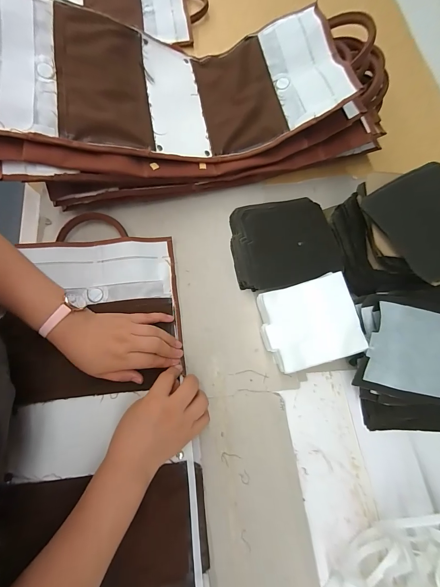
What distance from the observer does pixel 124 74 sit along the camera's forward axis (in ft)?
1.377

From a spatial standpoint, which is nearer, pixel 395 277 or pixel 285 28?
pixel 395 277

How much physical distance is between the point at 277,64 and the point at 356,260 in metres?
0.346

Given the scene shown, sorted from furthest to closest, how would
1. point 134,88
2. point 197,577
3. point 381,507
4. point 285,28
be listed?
point 285,28 > point 134,88 > point 381,507 > point 197,577

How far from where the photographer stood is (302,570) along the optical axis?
1.049 ft

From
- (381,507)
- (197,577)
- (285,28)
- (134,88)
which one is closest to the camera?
(197,577)

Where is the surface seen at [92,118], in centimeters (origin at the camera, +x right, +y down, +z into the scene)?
(-17.3, -23.4, 37.6)

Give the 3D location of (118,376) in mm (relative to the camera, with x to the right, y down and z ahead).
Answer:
(-131, 106, 351)

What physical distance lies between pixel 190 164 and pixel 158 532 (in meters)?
0.479

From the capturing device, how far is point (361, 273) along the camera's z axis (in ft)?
1.343

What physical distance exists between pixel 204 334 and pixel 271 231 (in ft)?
0.613

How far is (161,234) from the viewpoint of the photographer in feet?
1.460

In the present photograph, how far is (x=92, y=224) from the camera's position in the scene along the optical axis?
1.432 feet

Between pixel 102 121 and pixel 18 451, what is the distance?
0.434m

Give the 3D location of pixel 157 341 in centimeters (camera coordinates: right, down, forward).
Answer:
(-8.2, 6.1, 35.5)

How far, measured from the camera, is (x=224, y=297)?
1.378 feet

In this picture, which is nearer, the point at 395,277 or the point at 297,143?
the point at 395,277

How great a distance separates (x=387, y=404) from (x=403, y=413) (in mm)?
30

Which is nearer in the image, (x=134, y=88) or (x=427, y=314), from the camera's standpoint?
(x=427, y=314)

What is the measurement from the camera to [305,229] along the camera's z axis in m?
0.449

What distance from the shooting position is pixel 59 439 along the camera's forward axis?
1.101 feet

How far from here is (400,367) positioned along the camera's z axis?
367 mm

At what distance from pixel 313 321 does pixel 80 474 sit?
1.126 feet
